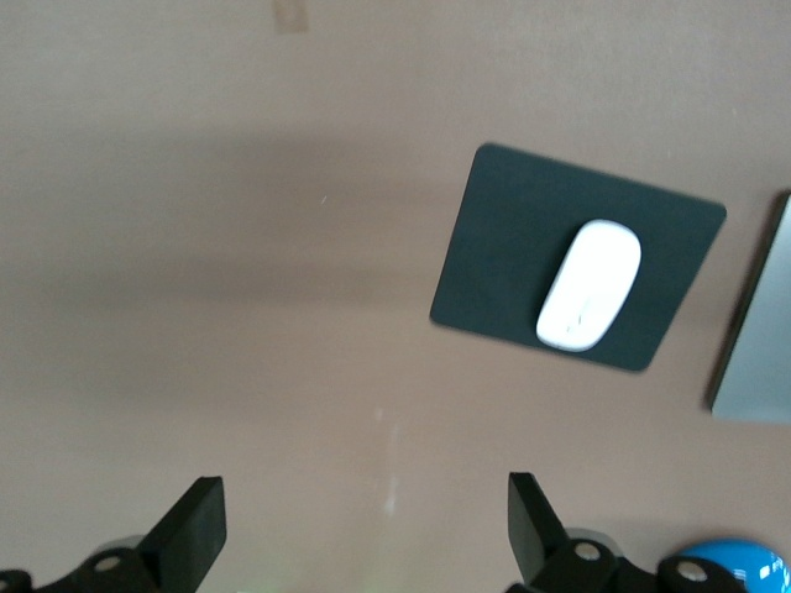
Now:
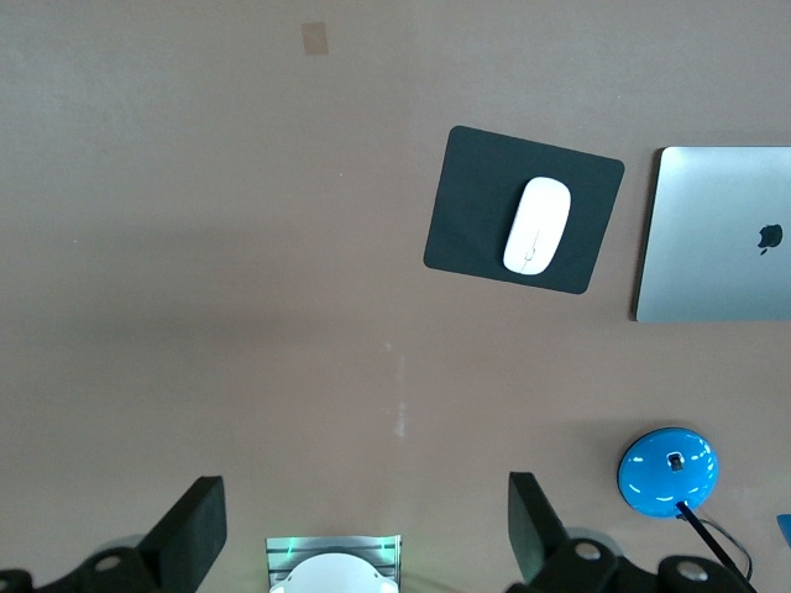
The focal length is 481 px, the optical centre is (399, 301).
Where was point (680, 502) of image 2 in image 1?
out of view
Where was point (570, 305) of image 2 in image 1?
[622, 387]
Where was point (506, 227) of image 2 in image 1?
[544, 283]
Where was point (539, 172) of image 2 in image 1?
[600, 213]
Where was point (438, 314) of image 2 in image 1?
[444, 382]
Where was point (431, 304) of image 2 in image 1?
[437, 370]
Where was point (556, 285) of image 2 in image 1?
[606, 362]
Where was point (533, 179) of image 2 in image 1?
[590, 223]
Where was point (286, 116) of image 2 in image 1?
[249, 118]
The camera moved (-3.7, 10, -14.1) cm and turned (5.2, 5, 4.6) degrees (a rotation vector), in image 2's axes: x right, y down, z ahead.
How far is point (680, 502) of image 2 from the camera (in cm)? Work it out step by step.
Match in image 1: out of view, so can't triangulate
Depth by eye ≈ 66.8 cm
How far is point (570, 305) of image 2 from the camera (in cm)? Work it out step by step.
Match in image 1: (622, 387)
Lens distortion: small
With the camera's turn undone = (622, 387) rotated by (-5.2, -5, -4.6) degrees = (584, 413)
Disparity in y = 413 - 305 = 108 px
Pixels from centre = 413 - 301 = 112 px
Depth = (focal length * move down - pixels from centre * move ahead) / disparity = (481 * 10 - 112 * (-14.1)) / 108 = (4810 - (-1579.2)) / 108 = 6389.2 / 108 = 59.2 cm
